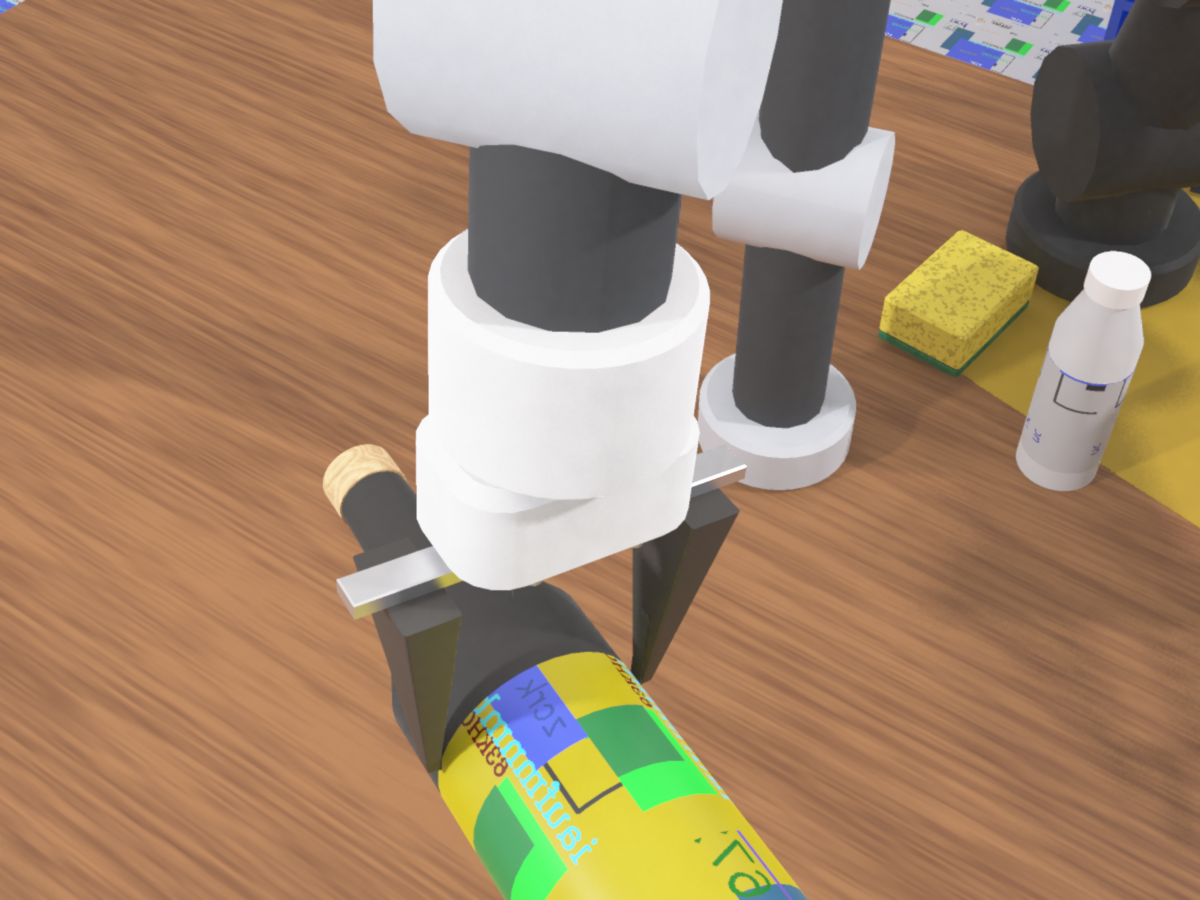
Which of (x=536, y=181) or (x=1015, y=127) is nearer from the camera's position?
(x=536, y=181)

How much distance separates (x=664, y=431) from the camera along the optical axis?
37.9cm

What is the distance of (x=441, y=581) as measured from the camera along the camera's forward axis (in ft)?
1.357

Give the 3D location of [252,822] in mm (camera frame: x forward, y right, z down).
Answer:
(695, -165, 177)

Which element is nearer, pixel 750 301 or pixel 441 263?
pixel 441 263

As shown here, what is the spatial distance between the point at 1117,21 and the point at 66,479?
1905 millimetres

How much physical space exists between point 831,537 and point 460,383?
0.478 meters

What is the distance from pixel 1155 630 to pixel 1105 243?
0.915 feet

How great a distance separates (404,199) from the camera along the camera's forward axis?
1021 mm

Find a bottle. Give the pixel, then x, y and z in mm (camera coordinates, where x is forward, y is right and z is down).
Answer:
[1085, 375], at (770, 256, -39)

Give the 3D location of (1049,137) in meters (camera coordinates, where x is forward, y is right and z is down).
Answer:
(0.914, 0.281, -0.195)

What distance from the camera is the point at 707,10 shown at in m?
0.292

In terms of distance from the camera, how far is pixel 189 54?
1.147 m

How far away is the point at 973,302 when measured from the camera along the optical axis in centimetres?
89.3

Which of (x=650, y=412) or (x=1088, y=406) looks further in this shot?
(x=1088, y=406)

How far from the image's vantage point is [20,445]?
86.2 cm

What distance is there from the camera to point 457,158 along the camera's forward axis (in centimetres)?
105.3

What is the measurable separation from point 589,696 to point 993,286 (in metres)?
0.535
